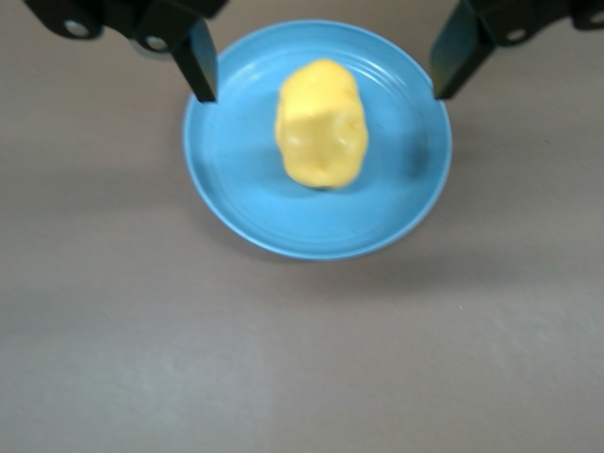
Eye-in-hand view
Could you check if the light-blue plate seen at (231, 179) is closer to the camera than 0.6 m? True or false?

true

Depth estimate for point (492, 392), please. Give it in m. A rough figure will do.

0.25 m

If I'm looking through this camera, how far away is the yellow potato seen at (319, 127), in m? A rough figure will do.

0.23 m

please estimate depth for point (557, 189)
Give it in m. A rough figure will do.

0.29 m

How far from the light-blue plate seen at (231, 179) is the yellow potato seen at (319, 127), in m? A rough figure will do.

0.08 m

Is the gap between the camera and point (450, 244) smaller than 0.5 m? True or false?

true

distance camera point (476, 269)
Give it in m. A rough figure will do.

0.27 m

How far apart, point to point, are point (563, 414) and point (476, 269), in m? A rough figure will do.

0.11 m

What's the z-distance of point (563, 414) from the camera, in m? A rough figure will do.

0.25 m

